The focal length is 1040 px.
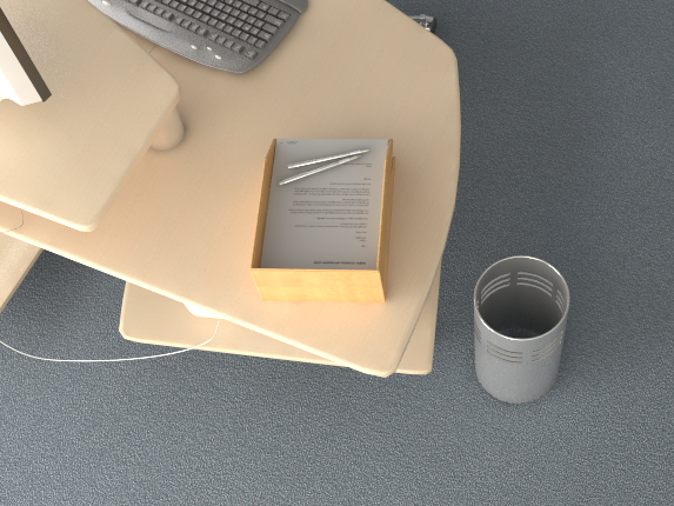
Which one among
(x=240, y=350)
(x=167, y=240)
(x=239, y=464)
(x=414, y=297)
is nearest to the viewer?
(x=414, y=297)

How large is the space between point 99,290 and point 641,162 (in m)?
1.50

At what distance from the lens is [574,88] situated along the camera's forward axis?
296cm

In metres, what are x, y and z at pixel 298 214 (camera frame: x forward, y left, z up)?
(1.90, 0.07, 0.07)

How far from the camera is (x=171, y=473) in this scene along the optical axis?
2.54 m

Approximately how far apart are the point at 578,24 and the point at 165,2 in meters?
1.35

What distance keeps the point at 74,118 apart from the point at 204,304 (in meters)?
0.41

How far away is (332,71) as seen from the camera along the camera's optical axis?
2.15 m

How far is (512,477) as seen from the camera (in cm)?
242

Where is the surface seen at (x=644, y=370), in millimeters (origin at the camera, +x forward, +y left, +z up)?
(2512, -755, -287)

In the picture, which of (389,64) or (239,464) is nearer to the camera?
(389,64)

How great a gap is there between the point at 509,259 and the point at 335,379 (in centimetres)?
58

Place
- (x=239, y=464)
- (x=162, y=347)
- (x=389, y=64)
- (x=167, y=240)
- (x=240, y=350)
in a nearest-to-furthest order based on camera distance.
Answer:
1. (x=167, y=240)
2. (x=389, y=64)
3. (x=240, y=350)
4. (x=239, y=464)
5. (x=162, y=347)

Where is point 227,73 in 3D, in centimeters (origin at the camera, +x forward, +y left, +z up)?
(218, 22, 36)

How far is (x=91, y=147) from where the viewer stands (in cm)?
192

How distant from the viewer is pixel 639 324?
258 centimetres

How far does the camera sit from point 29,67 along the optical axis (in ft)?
6.11

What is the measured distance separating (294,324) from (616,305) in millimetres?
1075

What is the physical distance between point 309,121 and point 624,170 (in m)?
1.09

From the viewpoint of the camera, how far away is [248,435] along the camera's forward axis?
2.56m

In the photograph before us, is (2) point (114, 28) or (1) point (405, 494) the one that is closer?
(2) point (114, 28)

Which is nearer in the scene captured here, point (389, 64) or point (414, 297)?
point (414, 297)

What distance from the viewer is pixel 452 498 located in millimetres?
2415
